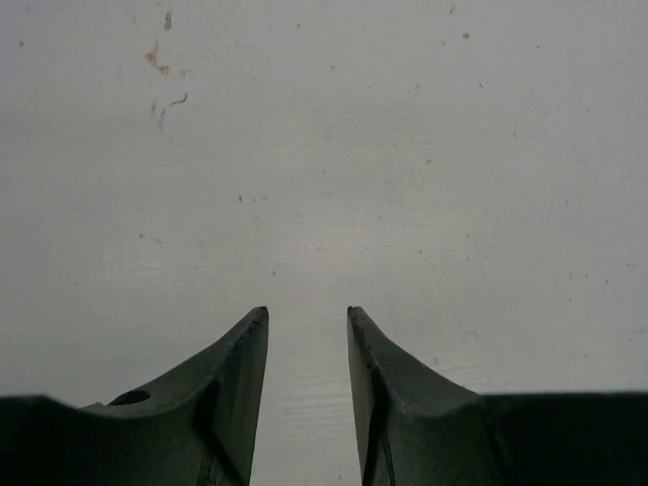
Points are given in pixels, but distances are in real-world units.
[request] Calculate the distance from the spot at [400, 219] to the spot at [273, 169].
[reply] about 10.9 centimeters
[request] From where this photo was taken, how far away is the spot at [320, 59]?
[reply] about 32.7 centimeters
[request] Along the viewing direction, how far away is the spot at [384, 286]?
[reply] about 31.5 centimeters
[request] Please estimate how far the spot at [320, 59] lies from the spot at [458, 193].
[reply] about 16.1 centimeters
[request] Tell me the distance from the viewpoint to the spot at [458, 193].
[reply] about 33.3 centimeters
